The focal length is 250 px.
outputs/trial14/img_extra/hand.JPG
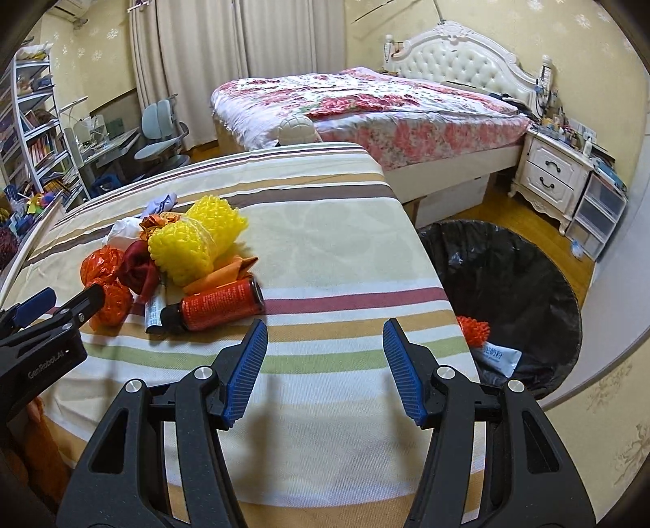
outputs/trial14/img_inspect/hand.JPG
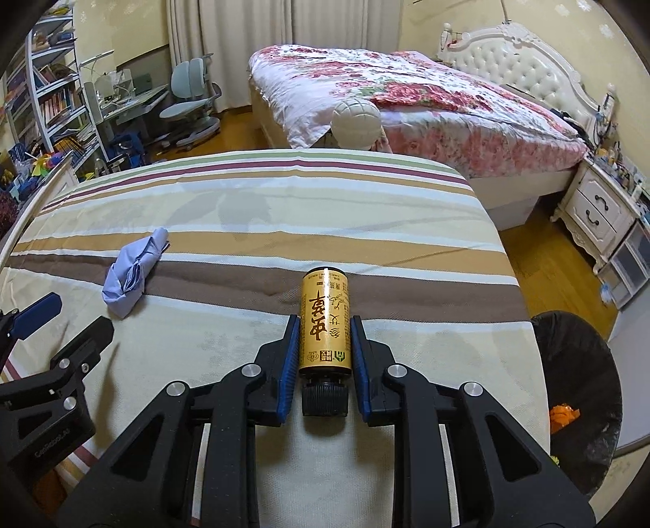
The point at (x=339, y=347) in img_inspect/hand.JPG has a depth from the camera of four inches.
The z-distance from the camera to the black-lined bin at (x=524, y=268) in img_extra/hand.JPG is twelve inches.
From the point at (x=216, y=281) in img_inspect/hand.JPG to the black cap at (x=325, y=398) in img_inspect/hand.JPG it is four inches.
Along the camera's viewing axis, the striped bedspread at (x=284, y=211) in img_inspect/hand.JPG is seven inches out.
